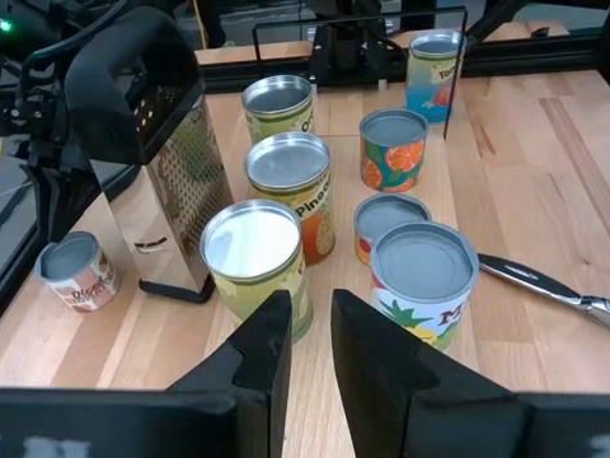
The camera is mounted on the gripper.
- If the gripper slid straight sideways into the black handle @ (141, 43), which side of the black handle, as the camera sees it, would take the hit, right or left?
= right
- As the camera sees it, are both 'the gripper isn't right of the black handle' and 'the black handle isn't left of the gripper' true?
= no
